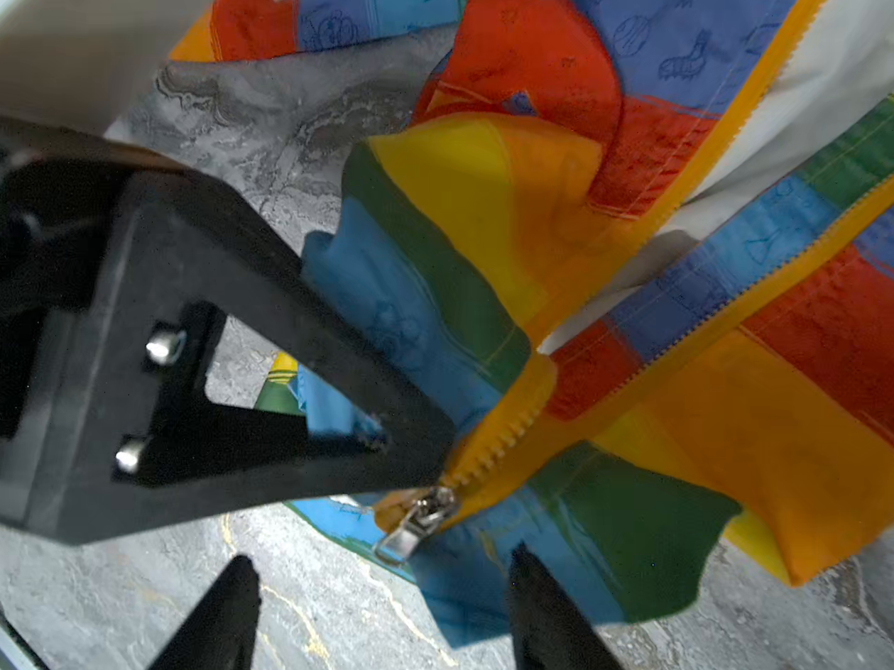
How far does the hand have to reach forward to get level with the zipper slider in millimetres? 22 millimeters
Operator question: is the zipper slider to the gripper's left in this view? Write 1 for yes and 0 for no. 0
